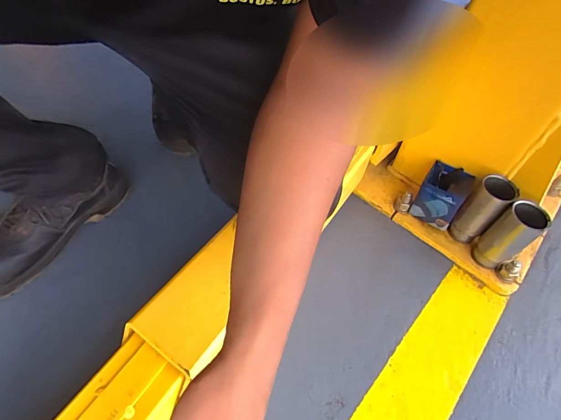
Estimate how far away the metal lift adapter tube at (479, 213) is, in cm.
63.0
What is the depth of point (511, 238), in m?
0.572
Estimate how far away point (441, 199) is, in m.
0.636
